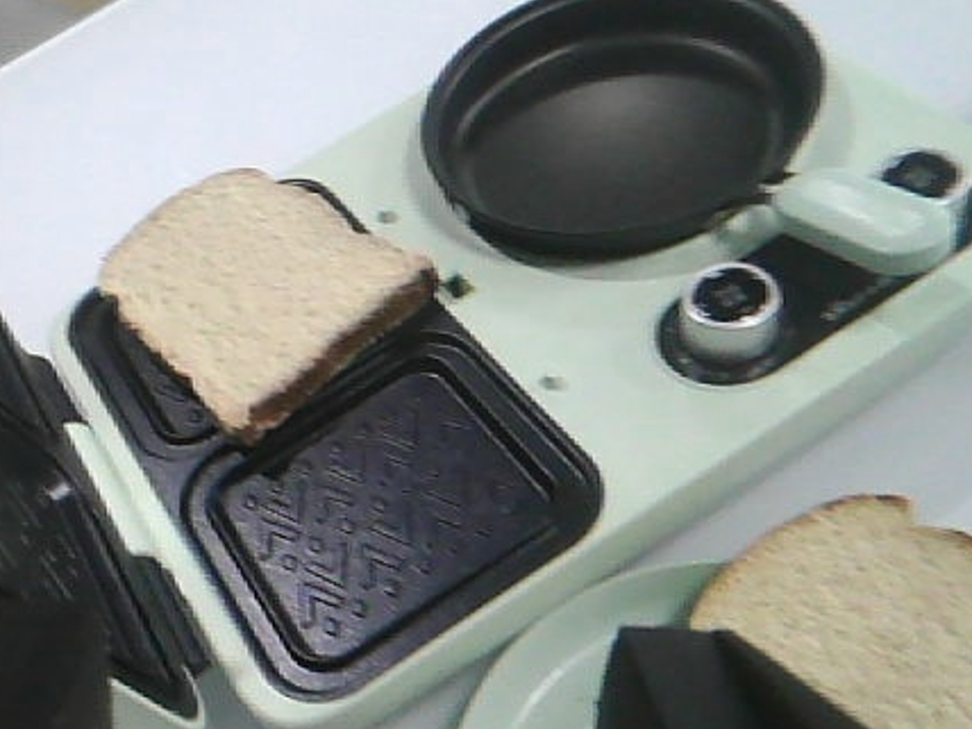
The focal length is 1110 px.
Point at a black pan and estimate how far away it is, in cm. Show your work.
Position in the image: (623, 110)
Edge pixels: (434, 176), (815, 49)
Size in pixels = sqrt((815 - 434)^2 + (176 - 49)^2) = 402 px
True size ≈ 16.3 cm
Distance from the camera = focal length * true size / size in pixels = 1110 * 16.3 / 402 = 45.0 cm
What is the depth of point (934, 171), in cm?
40.3
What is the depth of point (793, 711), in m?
0.09
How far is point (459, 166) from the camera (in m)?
0.49
